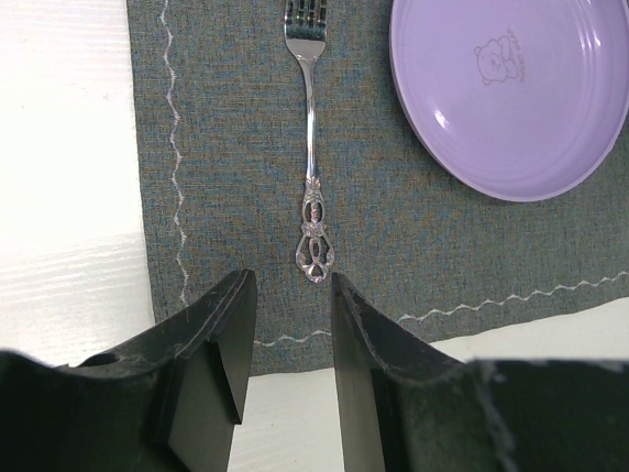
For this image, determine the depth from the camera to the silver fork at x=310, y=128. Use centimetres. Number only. 26.6
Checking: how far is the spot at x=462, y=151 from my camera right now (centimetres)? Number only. 29.7
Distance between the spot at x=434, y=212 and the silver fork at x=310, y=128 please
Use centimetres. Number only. 10.5
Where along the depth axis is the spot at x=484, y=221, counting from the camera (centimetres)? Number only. 31.3
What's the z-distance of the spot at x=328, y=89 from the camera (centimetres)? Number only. 27.2
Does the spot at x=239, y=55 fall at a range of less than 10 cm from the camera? No
